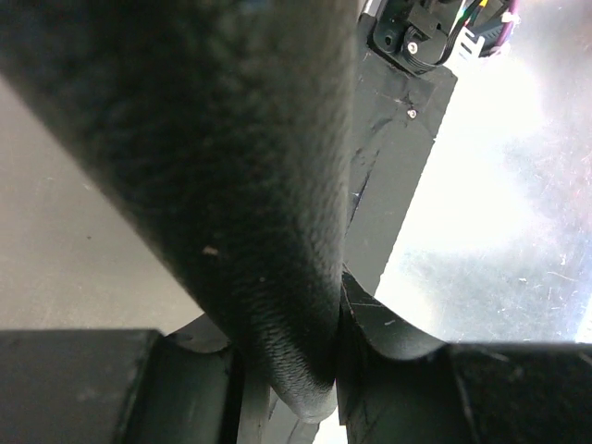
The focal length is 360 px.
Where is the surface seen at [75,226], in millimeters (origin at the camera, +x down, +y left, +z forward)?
(2, 145, 230)

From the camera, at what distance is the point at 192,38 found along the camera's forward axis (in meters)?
0.039

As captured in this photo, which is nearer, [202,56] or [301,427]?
[202,56]

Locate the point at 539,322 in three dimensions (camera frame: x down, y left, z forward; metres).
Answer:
(0.125, -0.299, 0.447)

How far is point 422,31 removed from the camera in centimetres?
30.1

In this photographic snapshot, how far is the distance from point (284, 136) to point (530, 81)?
0.438 meters

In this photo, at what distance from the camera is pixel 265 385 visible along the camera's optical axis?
99 mm

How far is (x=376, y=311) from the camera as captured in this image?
0.302 ft

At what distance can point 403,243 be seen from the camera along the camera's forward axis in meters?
0.339

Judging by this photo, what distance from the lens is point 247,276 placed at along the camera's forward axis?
0.065 m

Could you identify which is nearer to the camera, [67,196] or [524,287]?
[67,196]

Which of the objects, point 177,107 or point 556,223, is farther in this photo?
point 556,223

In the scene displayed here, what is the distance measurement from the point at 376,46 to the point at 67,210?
25.9cm

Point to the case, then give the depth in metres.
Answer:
(232, 185), 0.051 metres

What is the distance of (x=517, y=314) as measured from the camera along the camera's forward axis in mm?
427

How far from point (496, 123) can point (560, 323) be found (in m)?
0.286

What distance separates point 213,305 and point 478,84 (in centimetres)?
37.5

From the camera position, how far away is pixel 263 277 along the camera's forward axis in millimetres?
67
